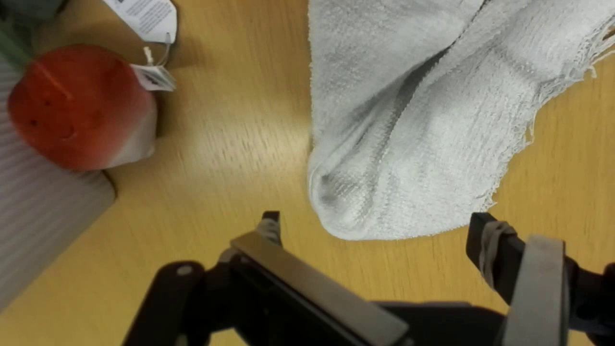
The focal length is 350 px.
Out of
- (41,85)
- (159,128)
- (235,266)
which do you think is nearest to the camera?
(235,266)

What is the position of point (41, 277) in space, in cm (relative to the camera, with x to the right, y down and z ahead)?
(-24.7, 9.4, 32.5)

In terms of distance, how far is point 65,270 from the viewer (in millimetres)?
321

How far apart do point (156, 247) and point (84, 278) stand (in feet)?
0.263

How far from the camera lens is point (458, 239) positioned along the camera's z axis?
11.74 inches

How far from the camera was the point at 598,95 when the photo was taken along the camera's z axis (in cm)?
25.0

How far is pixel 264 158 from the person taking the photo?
0.903 feet

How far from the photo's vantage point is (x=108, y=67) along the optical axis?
0.658ft

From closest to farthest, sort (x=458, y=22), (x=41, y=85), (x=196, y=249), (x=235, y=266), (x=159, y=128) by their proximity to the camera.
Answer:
(x=235, y=266), (x=41, y=85), (x=458, y=22), (x=159, y=128), (x=196, y=249)

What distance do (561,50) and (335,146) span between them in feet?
0.535

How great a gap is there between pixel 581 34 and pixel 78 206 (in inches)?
14.03

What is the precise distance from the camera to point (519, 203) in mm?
282

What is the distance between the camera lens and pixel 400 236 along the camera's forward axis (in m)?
0.295

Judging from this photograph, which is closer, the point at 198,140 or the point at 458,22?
the point at 458,22

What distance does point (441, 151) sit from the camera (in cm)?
26.6

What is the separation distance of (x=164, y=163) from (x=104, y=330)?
19.7 centimetres

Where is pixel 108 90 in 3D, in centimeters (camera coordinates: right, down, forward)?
(-11.2, -4.7, 19.8)

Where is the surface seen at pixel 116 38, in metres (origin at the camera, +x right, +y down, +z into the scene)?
(-0.133, -0.094, 0.244)

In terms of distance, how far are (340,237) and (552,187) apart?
6.72 inches

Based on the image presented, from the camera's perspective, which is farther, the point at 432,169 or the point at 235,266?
the point at 432,169

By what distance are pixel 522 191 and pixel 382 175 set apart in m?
0.113

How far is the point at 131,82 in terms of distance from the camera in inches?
8.27

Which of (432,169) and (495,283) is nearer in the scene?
(495,283)
